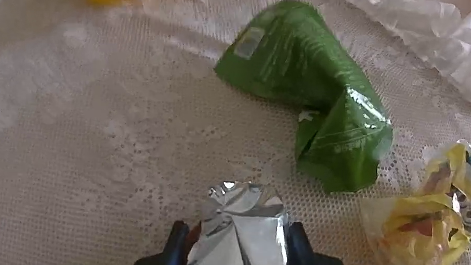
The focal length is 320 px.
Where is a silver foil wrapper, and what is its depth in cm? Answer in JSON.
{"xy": [237, 261], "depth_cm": 10.2}
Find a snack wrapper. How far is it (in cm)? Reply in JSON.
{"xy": [417, 235], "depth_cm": 12.1}
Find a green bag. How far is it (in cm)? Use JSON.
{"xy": [287, 57], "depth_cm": 15.4}
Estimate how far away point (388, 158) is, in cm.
16.1
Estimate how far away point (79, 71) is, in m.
0.172
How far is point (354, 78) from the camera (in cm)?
14.4
